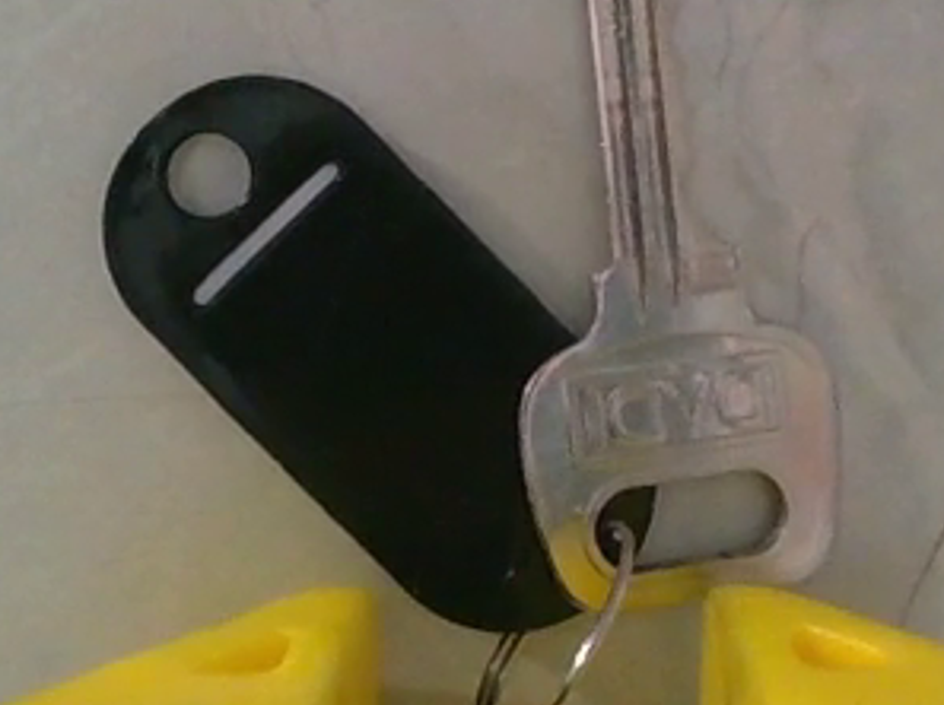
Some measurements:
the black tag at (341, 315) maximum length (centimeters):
4
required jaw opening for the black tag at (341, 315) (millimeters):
22
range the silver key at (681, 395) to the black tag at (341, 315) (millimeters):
27
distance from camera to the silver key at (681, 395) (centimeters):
10
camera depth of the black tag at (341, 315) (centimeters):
9
